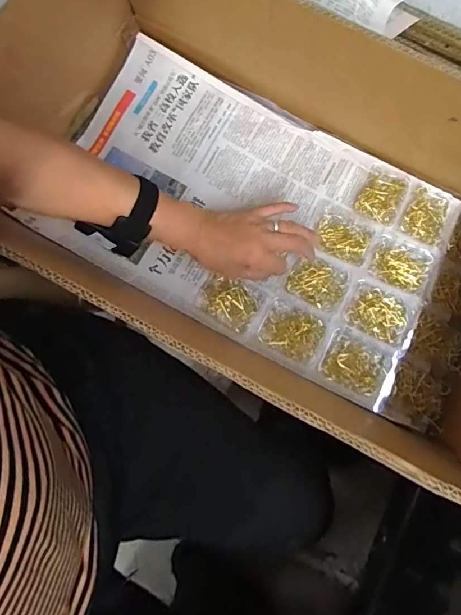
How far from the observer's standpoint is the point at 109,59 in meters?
0.508

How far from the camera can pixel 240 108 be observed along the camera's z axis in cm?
53.8

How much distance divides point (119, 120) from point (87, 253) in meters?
0.181

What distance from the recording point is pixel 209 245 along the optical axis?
1.523 feet

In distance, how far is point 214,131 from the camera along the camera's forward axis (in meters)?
0.540

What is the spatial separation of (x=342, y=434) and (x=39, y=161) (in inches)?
12.31

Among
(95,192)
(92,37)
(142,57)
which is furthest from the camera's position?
(142,57)

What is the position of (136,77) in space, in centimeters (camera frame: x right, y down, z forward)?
(-13.0, -32.0, 53.5)

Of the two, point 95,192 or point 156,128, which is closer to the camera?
point 95,192

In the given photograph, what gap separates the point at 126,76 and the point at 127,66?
13mm

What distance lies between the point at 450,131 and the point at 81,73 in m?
0.442

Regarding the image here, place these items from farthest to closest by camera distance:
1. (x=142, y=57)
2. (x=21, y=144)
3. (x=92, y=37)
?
(x=142, y=57) > (x=92, y=37) > (x=21, y=144)

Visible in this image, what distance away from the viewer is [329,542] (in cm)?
105.5

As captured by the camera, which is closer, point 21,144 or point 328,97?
point 21,144

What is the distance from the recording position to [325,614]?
1058 mm

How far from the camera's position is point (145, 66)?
529 mm

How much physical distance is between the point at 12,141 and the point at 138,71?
28.9 centimetres

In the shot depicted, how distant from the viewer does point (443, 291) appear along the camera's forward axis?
52.8 cm

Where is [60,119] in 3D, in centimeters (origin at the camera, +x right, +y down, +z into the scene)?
(-21.0, -24.3, 51.2)

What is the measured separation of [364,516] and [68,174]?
963 mm

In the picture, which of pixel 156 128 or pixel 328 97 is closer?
pixel 328 97

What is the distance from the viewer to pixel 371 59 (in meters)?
0.362

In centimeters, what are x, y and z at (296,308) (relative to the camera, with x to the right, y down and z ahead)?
(8.5, -1.2, 54.2)
